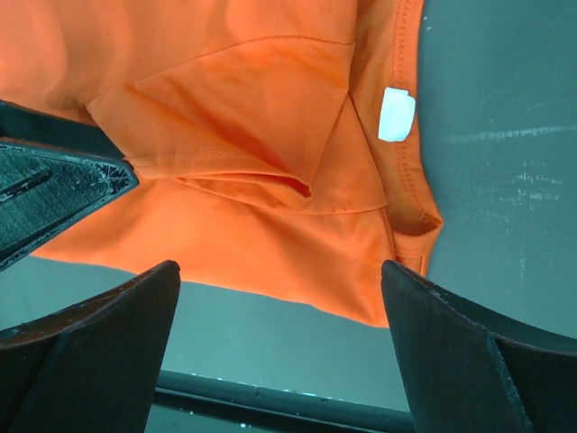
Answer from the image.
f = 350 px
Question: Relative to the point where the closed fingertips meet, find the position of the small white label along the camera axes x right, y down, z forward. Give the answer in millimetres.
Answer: (62, -79, 37)

